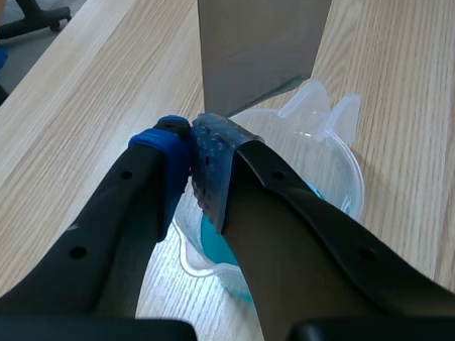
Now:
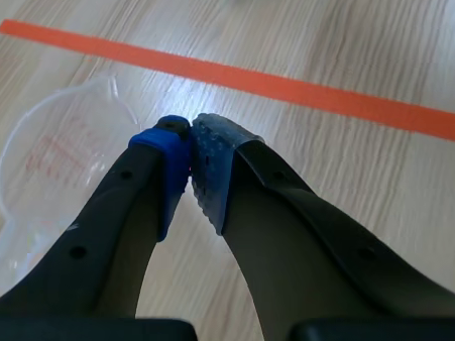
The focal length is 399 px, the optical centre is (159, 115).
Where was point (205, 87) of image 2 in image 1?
out of view
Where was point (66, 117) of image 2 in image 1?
out of view
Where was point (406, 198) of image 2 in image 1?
out of view
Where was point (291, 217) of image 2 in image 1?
on the gripper
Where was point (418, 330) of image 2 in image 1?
on the gripper
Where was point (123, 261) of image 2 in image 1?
on the gripper
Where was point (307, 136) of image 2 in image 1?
out of view
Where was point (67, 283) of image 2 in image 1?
on the gripper
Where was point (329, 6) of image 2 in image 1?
out of view
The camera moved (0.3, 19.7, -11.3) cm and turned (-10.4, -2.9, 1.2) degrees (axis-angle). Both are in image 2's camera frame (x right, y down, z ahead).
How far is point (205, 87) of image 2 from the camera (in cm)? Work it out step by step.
Same point in image 1: out of view, so can't triangulate
Depth ≈ 32.0 cm
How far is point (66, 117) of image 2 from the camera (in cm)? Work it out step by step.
Same point in image 1: out of view, so can't triangulate
Depth ≈ 25.4 cm
